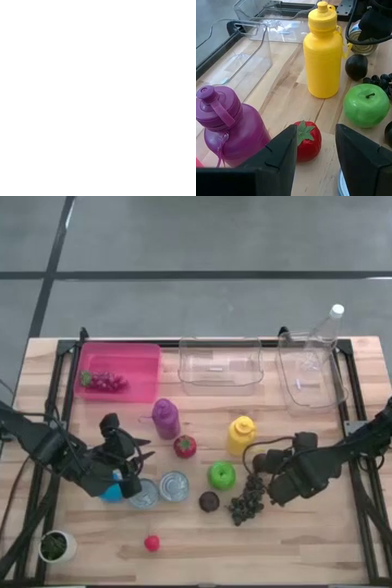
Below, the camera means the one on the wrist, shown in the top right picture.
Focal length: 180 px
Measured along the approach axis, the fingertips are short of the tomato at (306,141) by 13.9 cm.
